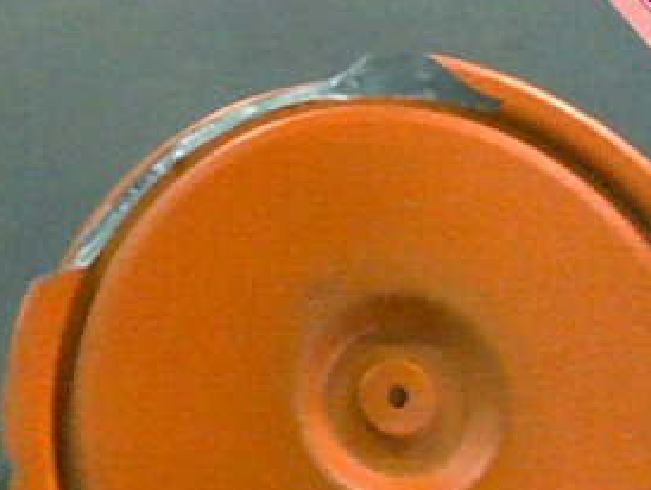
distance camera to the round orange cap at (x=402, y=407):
6.9cm
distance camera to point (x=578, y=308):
6.9cm
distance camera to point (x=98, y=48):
68.2cm
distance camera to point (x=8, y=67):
64.2cm
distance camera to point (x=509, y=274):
6.8cm
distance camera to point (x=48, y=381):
6.7cm
